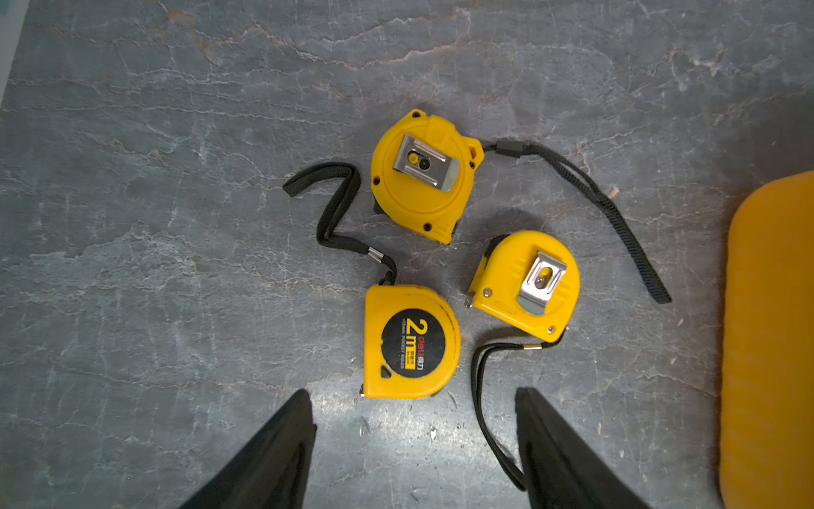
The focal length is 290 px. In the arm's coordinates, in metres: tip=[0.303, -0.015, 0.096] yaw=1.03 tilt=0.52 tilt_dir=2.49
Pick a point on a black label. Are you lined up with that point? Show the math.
Black label: pixel (413, 342)
Where the gripper would land: (403, 350)
Offset right in the image ≈ 0.005 m
Offset up in the image ≈ 0.004 m
Image right, in the arm's axes = (cos(yaw), sin(yaw)) = (cos(1.03), sin(1.03)) = (0.515, 0.857)
Image up, in the arm's axes = (-sin(yaw), cos(yaw)) = (-0.857, 0.515)
Move = offset right × image right + offset up × image up = 0.005 × (0.515, 0.857) + 0.004 × (-0.857, 0.515) = (-0.001, 0.006) m
Target = tip + move = (0.303, -0.015) + (-0.001, 0.006) = (0.302, -0.009) m
Length of the move = √((-0.001)² + 0.006²) = 0.006 m
Lined up (within 0.02 m)? 0.006 < 0.02, so yes
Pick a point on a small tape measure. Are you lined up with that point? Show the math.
Small tape measure: pixel (427, 160)
Where the gripper would land: (403, 350)
Offset right in the image ≈ 0.013 m
Offset up in the image ≈ 0.097 m
Image right, in the arm's axes = (cos(yaw), sin(yaw)) = (cos(1.03), sin(1.03)) = (0.515, 0.857)
Image up, in the arm's axes = (-sin(yaw), cos(yaw)) = (-0.857, 0.515)
Move = offset right × image right + offset up × image up = 0.013 × (0.515, 0.857) + 0.097 × (-0.857, 0.515) = (-0.076, 0.061) m
Target = tip + move = (0.303, -0.015) + (-0.076, 0.061) = (0.227, 0.046) m
Length of the move = √((-0.076)² + 0.061²) = 0.097 m
Lined up (within 0.02 m)? 0.097 ≥ 0.02, so no
